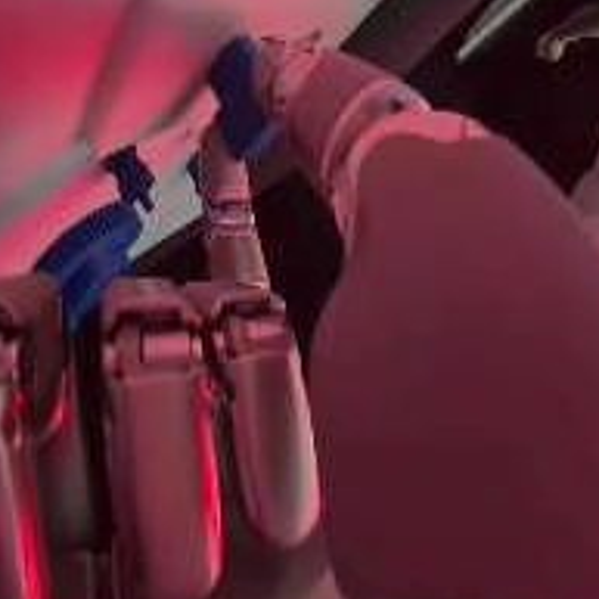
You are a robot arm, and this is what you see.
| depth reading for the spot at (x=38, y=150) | 10 centimeters |
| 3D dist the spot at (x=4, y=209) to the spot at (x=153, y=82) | 6 centimeters |
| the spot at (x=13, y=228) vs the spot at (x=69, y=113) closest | the spot at (x=69, y=113) |
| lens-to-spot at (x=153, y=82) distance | 11 centimeters |
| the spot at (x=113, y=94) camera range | 10 centimeters |
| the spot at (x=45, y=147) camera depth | 10 centimeters |
